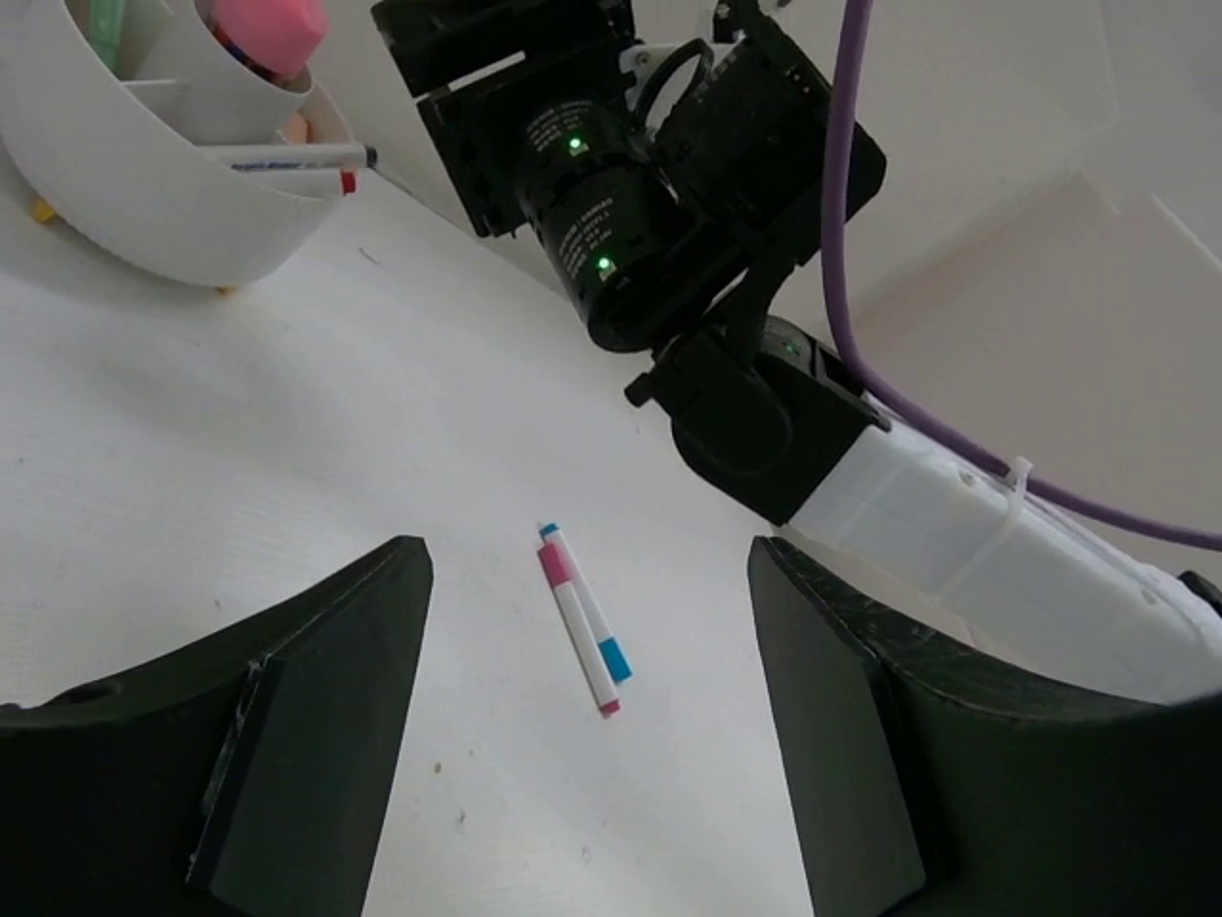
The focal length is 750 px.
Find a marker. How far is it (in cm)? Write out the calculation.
Pixel: (558, 572)
Edges: (547, 544), (612, 713)
Size in pixels = √((612 − 547)² + (713 − 544)²) = 181 px
True size ≈ 12.2 cm
Depth = focal length × true size ÷ size in pixels = 750 × 12.2 ÷ 181 = 50.6 cm
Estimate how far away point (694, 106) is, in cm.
24.6
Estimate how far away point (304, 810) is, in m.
0.090
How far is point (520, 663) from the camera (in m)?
0.452
